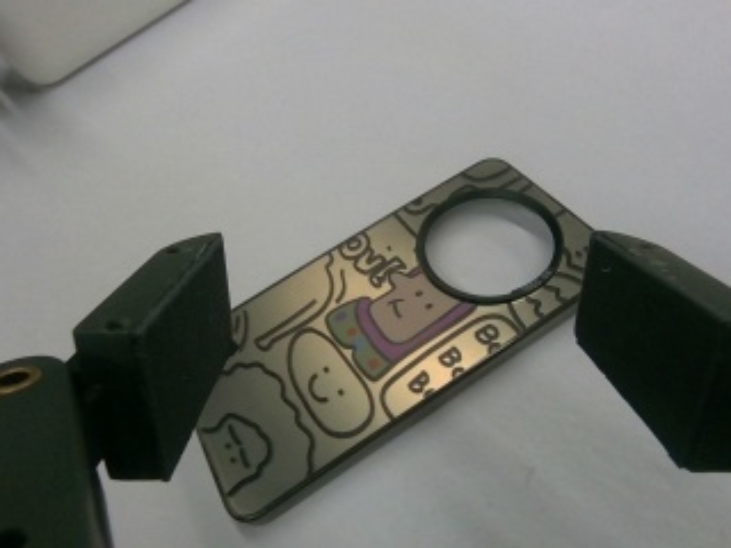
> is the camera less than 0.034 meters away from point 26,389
No.
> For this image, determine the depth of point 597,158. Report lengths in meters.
0.221 meters.
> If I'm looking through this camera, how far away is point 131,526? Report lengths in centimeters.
17.2 centimeters.
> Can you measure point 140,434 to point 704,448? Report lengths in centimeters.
8.6 centimeters.
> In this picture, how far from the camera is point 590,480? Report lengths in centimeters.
14.9 centimeters.
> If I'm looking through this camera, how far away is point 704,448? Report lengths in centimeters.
7.6 centimeters.
